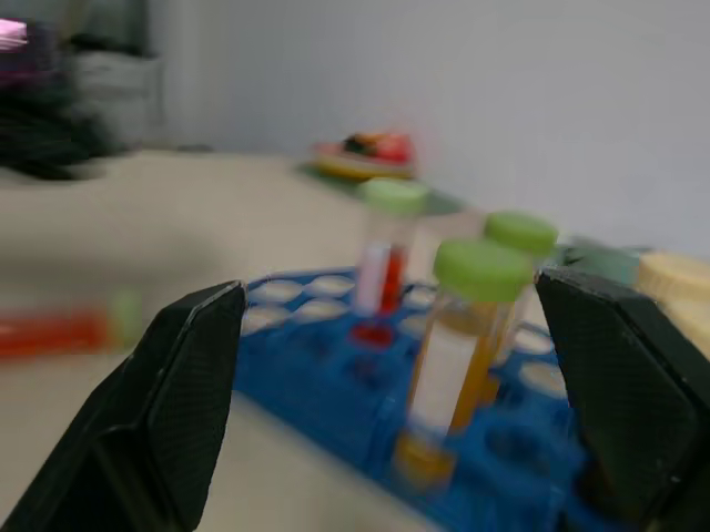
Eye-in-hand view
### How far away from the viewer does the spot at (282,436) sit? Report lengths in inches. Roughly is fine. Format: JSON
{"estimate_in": 9}

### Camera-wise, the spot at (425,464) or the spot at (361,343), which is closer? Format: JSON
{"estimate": "spot at (425,464)"}

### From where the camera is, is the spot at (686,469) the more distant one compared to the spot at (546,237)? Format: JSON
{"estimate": false}

